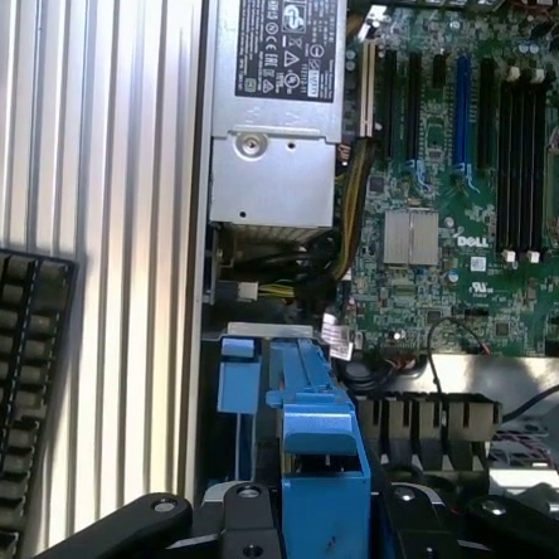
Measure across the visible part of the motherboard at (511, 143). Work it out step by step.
Physical size: about 28.5 cm
Edge pixels: (510, 355), (513, 6)
Size in the image = sqrt((513 - 510)^2 + (355 - 6)^2) = 349 px
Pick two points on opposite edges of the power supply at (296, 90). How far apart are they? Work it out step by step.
Physical size: about 6.6 cm
Edge pixels: (212, 88), (344, 92)
Size in the image = sqrt((344 - 212)^2 + (92 - 88)^2) = 132 px
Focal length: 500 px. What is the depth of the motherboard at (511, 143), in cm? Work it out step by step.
Distance = focal length * physical size / size in the image = 500 * 28.5 / 349 = 40.8 cm
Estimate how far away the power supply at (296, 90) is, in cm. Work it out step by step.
Distance = focal length * physical size / size in the image = 500 * 6.6 / 132 = 25.0 cm
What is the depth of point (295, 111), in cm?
24.6
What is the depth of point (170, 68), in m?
0.408
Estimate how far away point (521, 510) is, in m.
0.108
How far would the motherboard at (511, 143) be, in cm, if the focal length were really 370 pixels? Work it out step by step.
Distance = focal length * physical size / size in the image = 370 * 28.5 / 349 = 30.2 cm
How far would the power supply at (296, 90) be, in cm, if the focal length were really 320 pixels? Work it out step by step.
Distance = focal length * physical size / size in the image = 320 * 6.6 / 132 = 16.0 cm
